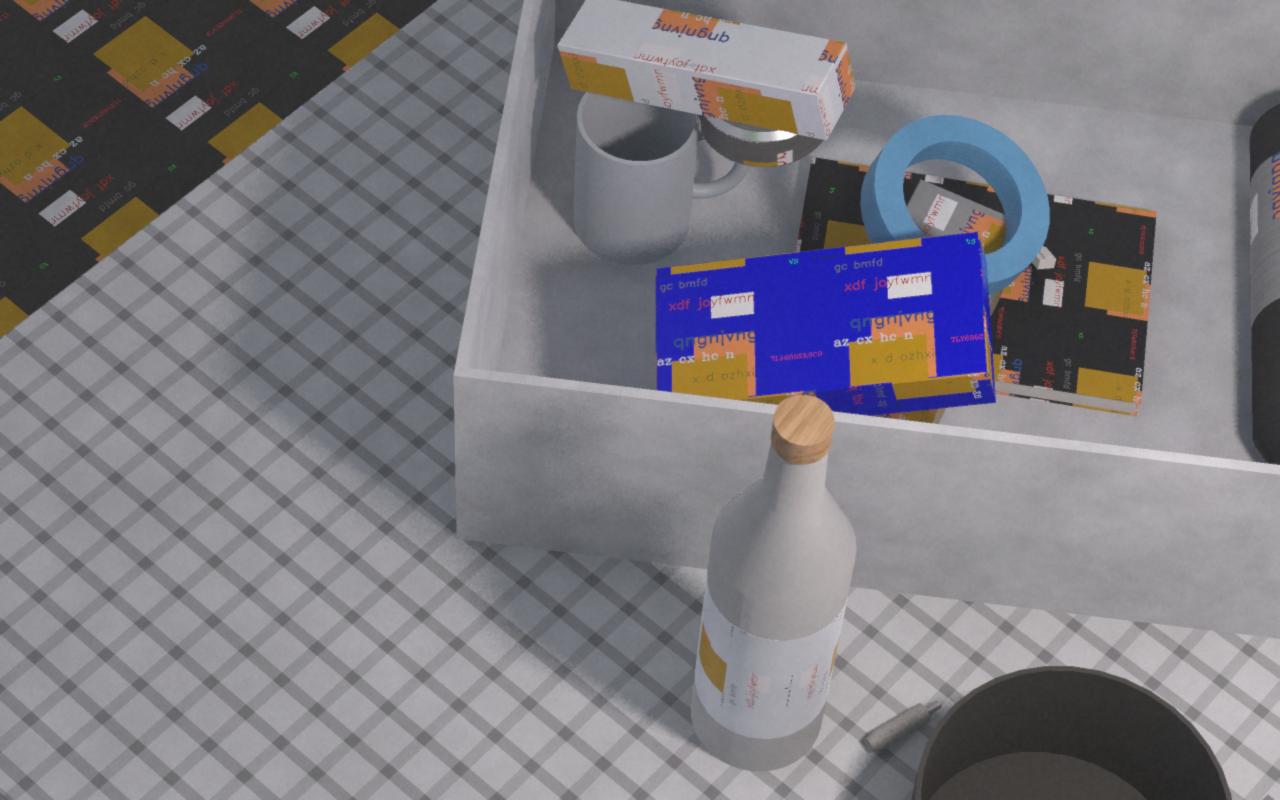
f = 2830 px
Q1. depth of the mug located at 637,193
A1. roughly 1.75 m

Q2. What depth would a depth sensor at the camera report for the box located at 708,66?
A2. roughly 1.67 m

Q3. Give the depth of the bottle located at 774,601 relative to the camera.
A3. roughly 1.45 m

